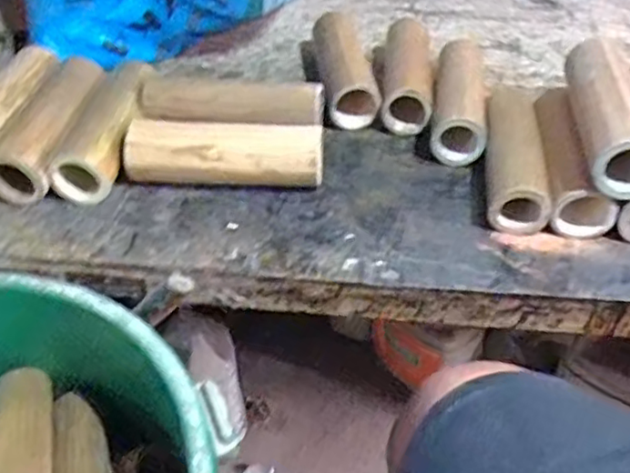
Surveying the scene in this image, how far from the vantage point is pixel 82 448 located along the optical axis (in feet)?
1.716

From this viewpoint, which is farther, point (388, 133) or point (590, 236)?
point (388, 133)

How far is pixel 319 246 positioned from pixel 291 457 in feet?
1.772

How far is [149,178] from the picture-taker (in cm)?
59.6

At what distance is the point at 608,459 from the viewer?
0.382 m

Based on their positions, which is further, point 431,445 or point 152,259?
point 152,259

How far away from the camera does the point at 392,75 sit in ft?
2.379

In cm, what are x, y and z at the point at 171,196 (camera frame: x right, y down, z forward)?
(-13.5, -3.8, 60.8)

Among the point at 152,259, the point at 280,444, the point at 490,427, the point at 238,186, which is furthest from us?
the point at 280,444

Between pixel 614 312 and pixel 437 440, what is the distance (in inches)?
7.92

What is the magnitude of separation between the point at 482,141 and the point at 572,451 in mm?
314

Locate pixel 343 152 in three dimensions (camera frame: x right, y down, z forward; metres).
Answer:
(0.029, -0.084, 0.648)

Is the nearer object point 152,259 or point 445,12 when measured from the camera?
point 152,259

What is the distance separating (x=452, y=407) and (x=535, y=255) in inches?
7.05

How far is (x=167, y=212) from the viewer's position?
0.593m

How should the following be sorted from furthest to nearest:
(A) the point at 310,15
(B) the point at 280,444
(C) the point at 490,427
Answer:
(B) the point at 280,444 → (A) the point at 310,15 → (C) the point at 490,427

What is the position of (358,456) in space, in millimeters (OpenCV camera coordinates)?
(68, 344, 1011)

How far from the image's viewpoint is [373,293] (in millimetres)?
536

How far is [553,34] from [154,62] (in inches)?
20.76

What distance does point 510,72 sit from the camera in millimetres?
792

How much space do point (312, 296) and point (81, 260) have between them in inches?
7.80

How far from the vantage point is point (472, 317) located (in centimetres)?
54.4

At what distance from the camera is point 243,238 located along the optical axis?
22.19 inches
